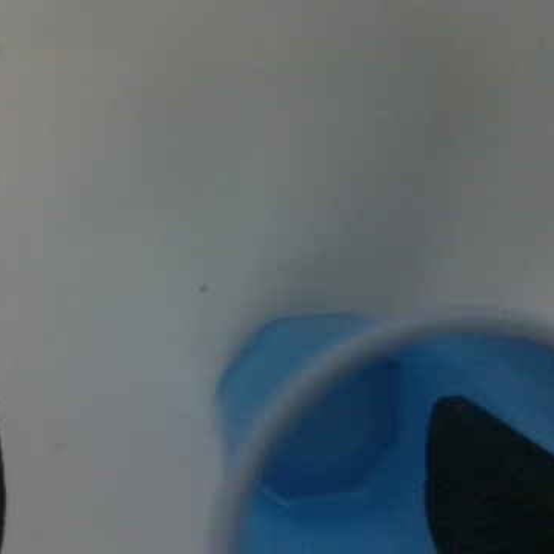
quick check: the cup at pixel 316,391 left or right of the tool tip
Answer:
Right.
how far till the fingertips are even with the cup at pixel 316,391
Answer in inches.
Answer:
About 2 in.
